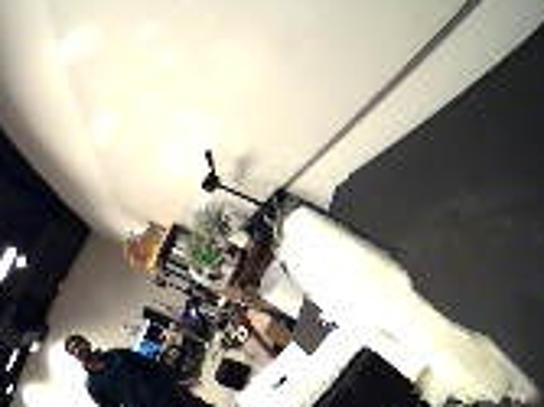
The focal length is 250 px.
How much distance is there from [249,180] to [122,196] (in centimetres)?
173.3

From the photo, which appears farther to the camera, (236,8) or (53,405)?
(53,405)

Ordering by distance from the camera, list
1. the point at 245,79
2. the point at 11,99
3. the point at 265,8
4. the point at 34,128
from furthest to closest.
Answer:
the point at 34,128 → the point at 11,99 → the point at 245,79 → the point at 265,8

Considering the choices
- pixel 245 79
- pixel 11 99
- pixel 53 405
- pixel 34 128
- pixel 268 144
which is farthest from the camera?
pixel 53 405

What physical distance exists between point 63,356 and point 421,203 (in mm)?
6995

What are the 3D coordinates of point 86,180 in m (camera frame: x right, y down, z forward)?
(-2.026, -0.280, 2.299)

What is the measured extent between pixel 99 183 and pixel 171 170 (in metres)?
1.350

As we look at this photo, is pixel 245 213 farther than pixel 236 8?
Yes

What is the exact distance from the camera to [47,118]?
142.5 cm

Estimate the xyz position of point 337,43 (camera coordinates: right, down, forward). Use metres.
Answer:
(0.194, -0.434, 0.627)

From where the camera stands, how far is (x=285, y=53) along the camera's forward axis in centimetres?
69.8

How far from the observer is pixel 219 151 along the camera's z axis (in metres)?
1.197

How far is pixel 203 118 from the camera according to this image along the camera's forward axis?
1.037 m

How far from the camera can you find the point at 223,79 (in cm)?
83.9

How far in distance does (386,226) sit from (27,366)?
7.618 metres

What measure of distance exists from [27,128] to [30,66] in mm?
1227

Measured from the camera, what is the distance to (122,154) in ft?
5.049

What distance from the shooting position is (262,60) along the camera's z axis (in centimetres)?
73.8

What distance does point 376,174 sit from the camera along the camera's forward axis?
0.844m

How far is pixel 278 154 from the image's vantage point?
3.587 ft

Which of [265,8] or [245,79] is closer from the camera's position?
[265,8]

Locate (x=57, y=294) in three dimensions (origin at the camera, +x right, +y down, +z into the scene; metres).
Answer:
(-5.105, 2.226, 4.430)

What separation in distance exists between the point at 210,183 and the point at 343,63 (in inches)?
32.09
